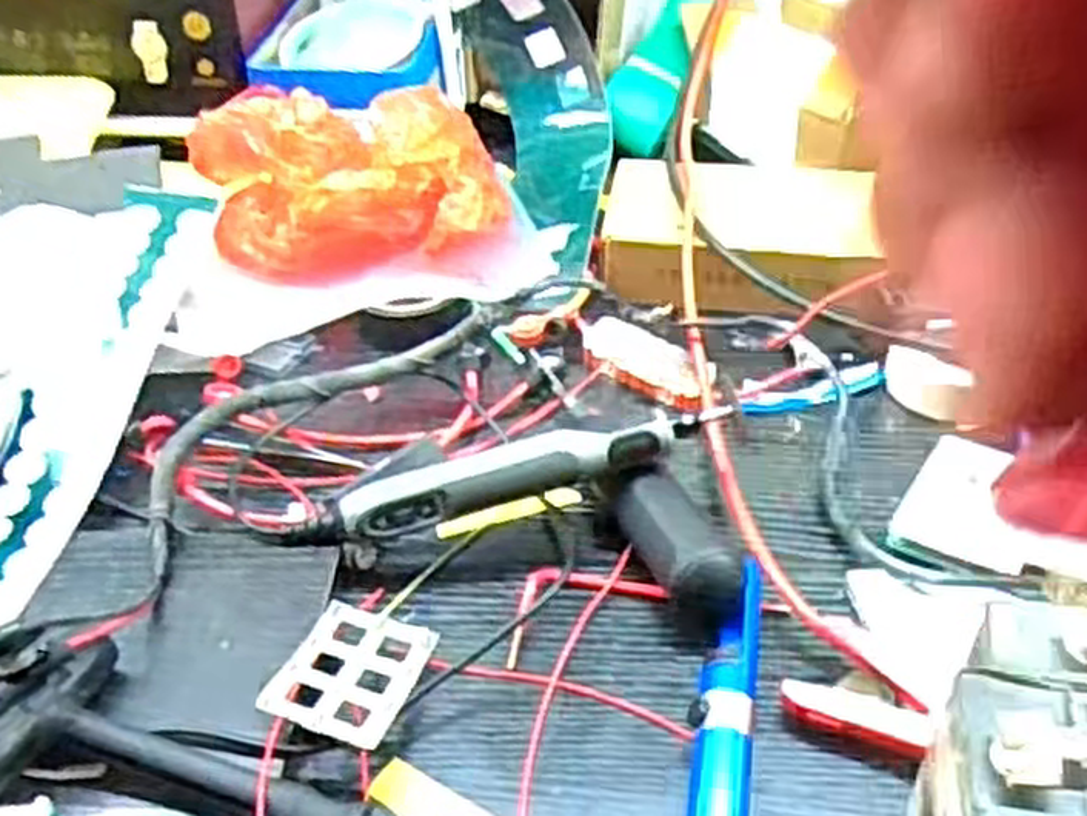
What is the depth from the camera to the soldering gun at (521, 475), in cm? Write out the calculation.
Opposite edges: (325, 504), (739, 585)
Actual size parallel to the image plane ≈ 16.9 cm
Apparent size = sqrt((739 - 325)^2 + (585 - 504)^2) = 422 px
Focal length ≈ 1160 px
Distance from the camera = focal length * actual size / apparent size = 1160 * 16.9 / 422 = 46.5 cm
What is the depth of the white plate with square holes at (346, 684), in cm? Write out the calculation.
Opposite edges: (379, 612), (314, 733)
Actual size parallel to the image plane ≈ 5.0 cm
Apparent size = sqrt((379 - 314)^2 + (733 - 612)^2) = 137 px
Distance from the camera = focal length * actual size / apparent size = 1160 * 5.0 / 137 = 42.3 cm
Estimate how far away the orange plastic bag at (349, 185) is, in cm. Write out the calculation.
Opposite edges: (194, 169), (495, 165)
Actual size parallel to the image plane ≈ 15.8 cm
Apparent size = sqrt((495 - 194)^2 + (169 - 165)^2) = 301 px
Distance from the camera = focal length * actual size / apparent size = 1160 * 15.8 / 301 = 60.9 cm
